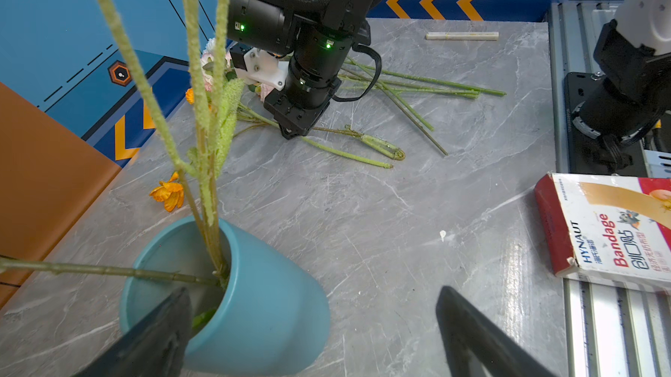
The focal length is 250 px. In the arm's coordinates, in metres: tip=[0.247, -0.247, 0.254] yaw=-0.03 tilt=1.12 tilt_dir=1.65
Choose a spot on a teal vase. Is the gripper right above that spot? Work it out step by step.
Teal vase: pixel (267, 307)
Spot straight below the gripper: (358, 341)
Gap right in the image ≈ -0.043 m
Gap up in the image ≈ 0.009 m
Image right, in the arm's axes = (cos(yaw), sin(yaw)) = (cos(-0.03), sin(-0.03)) = (1.000, -0.030)
Image up, in the arm's axes = (-sin(yaw), cos(yaw)) = (0.030, 1.000)
Move = gap right · image right + gap up · image up = -0.043 · (1.000, -0.030) + 0.009 · (0.030, 1.000) = (-0.043, 0.010) m
Target = tip + move = (0.247, -0.247) + (-0.043, 0.010) = (0.204, -0.237) m
Distance to move = √((-0.043)² + 0.010²) = 0.044 m
Lined up (within 0.02 m)? 0.044 ≥ 0.02, so no
